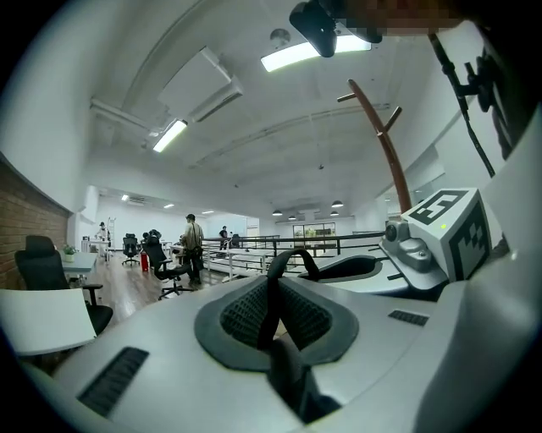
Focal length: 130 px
In this image, which is closer: the strap seen at (273, 287) or the point at (264, 144)? Answer: The strap seen at (273, 287)
Say which is nearer to the lens: the point at (174, 182) or the point at (231, 192). Answer: The point at (174, 182)
camera to the point at (174, 284) distance pls
[m] Answer: 1.79 m
How far does the strap seen at (273, 287) sit from the point at (333, 172)? [m] Answer: 5.37 m
what is distance between the point at (174, 284) and the point at (231, 192)
[m] Answer: 3.78 m
